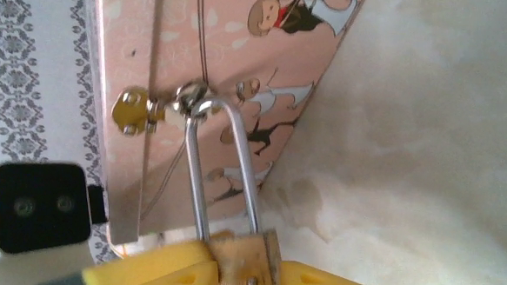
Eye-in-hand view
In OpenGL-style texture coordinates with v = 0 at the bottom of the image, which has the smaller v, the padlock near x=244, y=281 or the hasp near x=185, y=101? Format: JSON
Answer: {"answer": "the padlock"}
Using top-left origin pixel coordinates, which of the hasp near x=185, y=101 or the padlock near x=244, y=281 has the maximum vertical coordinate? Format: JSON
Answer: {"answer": "the padlock"}
